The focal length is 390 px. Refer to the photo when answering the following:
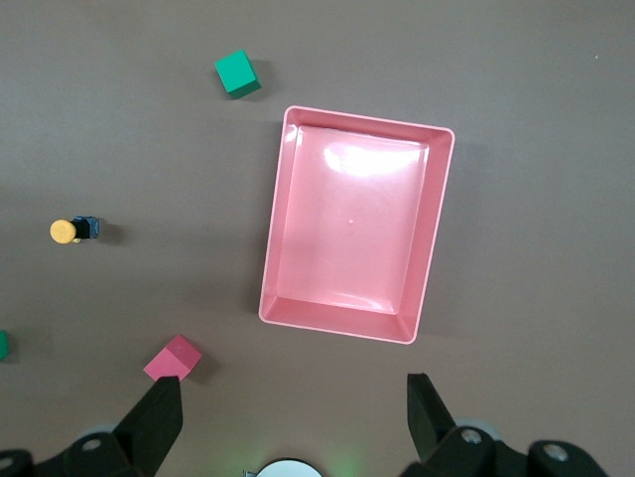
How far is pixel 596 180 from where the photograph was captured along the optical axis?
62.5cm

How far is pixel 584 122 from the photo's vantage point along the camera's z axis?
612 mm

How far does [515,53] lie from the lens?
1.972ft

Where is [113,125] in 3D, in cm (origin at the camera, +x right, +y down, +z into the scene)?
(-35.0, -19.4, 64.7)

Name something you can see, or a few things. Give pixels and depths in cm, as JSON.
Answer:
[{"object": "pink tray", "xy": [273, 249], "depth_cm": 60.2}]

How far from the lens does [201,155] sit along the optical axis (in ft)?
2.128

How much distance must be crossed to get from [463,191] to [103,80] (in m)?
0.629

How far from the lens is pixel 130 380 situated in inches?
28.34

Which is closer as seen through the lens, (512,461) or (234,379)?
(512,461)

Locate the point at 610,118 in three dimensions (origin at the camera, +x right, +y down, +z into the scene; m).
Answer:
(0.466, -0.194, 0.609)

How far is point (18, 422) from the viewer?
745mm

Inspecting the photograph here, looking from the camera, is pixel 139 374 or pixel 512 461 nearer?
pixel 512 461

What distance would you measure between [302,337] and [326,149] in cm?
33.2

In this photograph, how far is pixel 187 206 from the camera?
0.663 metres

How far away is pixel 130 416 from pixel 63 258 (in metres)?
0.699

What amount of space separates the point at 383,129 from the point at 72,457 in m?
0.563

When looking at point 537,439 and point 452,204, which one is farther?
point 537,439

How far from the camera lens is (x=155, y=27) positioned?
24.38 inches
